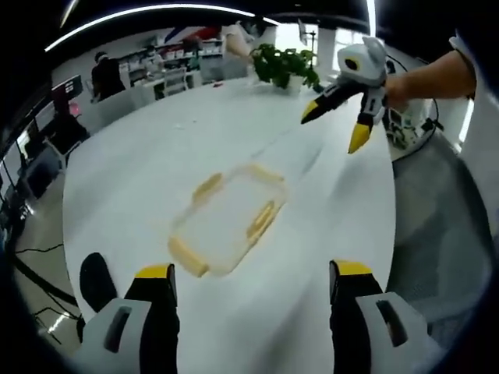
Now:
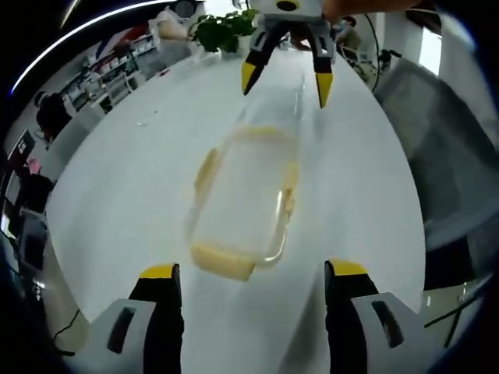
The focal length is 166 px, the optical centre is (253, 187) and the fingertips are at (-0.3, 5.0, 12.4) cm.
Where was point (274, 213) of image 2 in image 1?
[238, 240]
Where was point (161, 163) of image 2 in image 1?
[178, 167]
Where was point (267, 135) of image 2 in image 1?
[270, 178]
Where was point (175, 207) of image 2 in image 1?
[172, 206]
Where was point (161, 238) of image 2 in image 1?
[153, 226]
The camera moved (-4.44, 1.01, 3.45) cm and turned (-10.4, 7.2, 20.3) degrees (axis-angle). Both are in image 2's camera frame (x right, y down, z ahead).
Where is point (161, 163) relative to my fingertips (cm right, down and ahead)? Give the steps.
Match in image 1: (178, 167)
Lens distortion: too large to triangulate
Depth by eye ~ 24.4 cm
Right of the camera ~ -15.5 cm
Down from the camera ~ -4.1 cm
Offset = (right, down, depth) - fingertips = (-15.5, -4.1, 24.4) - (-0.3, 5.0, 12.4) = (-15.2, -9.1, 12.0) cm
Between the fingers? no
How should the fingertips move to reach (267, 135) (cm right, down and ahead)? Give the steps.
Match in image 1: (270, 178)
Lens distortion: small
With the camera's turn undone = (270, 178) rotated by (10.4, -7.2, -20.3) degrees = (240, 146)
Shift in x = 240 - 267 = -27 px
Pixels from centre = 240 - 253 = -13 px
Depth = (focal length * move right - pixels from centre * move ahead) / shift = (166 * (-4.44) - (-13) * 3.45) / (-27) = (-737.04 - (-44.85)) / (-27) = -692.19 / (-27) = 25.6 cm
Right of the camera ~ 2.2 cm
Down from the camera ~ -8.4 cm
Offset = (right, down, depth) - fingertips = (2.2, -8.4, 25.6) - (-0.3, 5.0, 12.4) = (2.5, -13.4, 13.2) cm
Between the fingers? no
